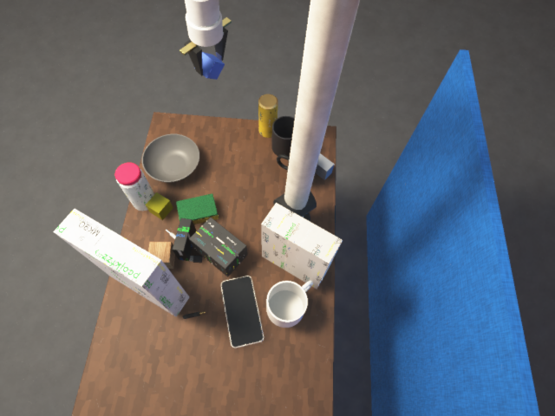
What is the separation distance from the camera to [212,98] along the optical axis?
79.36 inches

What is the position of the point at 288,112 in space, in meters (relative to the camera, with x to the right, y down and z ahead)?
(0.055, -0.490, 1.991)

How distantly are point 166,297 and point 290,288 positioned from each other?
0.944 ft

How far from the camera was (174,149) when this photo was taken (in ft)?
3.650

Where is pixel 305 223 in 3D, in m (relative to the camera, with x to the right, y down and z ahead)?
(0.059, 0.032, 0.808)

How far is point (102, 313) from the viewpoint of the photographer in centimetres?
91.8

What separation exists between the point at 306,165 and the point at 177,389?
564 mm

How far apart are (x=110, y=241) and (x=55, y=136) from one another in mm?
1478

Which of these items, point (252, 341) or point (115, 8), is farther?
point (115, 8)

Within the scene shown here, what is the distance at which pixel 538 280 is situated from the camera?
1.639m

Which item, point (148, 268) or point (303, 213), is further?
point (303, 213)

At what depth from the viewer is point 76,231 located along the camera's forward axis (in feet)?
2.299

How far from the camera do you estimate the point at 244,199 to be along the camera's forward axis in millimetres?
1060

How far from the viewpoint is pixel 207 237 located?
3.066 feet

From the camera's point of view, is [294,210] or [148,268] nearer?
[148,268]

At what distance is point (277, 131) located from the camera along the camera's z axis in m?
1.116

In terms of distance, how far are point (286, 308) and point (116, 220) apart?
1.073m

